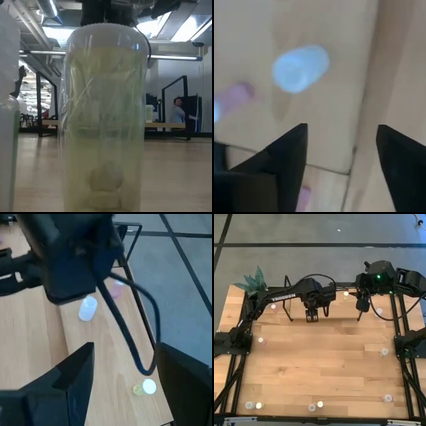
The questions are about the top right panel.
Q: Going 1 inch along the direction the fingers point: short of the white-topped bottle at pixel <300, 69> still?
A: Yes
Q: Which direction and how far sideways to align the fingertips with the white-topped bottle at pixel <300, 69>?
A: 1.1 inches left
